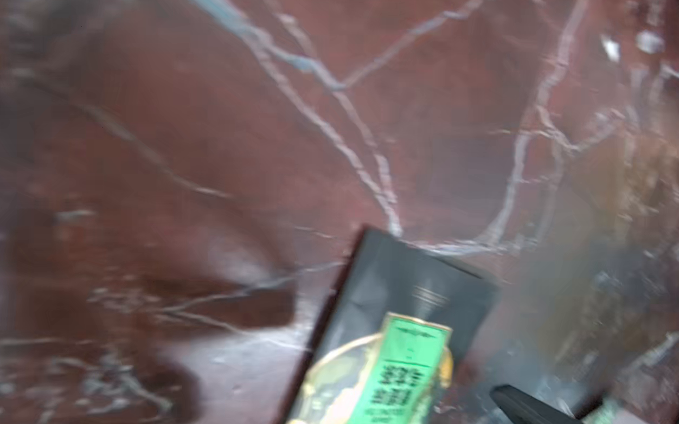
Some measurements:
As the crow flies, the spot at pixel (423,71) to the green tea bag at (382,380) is 0.098m.
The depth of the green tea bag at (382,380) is 0.131m.
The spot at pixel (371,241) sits 0.116m from the camera.
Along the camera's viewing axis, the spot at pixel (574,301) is 0.210m out.
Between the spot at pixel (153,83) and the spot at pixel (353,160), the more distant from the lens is the spot at pixel (353,160).
